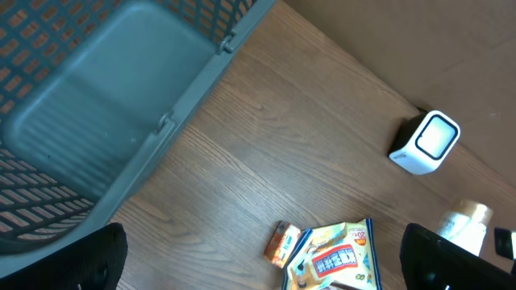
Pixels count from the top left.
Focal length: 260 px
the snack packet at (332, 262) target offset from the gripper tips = Right: 13.5 centimetres / down: 33.3 centimetres / forward: 26.7 centimetres.
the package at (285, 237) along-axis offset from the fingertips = 28.7 centimetres.
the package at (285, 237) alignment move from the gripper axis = Right: 4.8 centimetres / down: 29.0 centimetres.
